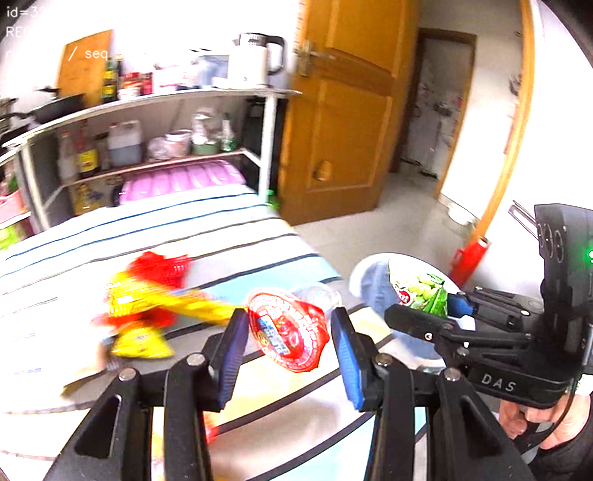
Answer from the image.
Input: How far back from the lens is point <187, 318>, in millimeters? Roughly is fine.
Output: 217 mm
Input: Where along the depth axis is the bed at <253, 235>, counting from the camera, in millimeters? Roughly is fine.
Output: 351 mm
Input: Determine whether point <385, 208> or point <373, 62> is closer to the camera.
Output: point <373, 62>
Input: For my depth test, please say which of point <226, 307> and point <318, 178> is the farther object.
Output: point <318, 178>
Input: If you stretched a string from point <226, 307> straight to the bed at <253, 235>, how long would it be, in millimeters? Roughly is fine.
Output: 162 mm
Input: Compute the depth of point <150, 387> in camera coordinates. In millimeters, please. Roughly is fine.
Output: 59 mm
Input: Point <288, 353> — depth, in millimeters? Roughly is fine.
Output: 105 mm
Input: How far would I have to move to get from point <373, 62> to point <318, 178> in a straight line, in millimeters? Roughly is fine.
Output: 750 mm
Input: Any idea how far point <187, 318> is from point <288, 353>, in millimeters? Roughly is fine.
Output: 158 mm
